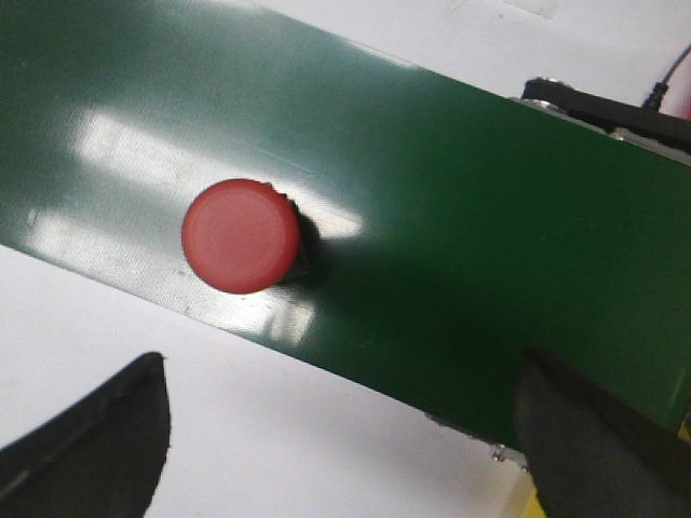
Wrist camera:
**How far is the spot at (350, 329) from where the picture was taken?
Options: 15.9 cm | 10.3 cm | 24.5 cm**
24.5 cm

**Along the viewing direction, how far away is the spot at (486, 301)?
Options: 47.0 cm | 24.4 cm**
24.4 cm

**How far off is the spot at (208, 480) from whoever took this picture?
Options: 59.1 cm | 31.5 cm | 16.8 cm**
31.5 cm

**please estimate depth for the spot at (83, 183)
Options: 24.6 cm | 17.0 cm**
24.6 cm

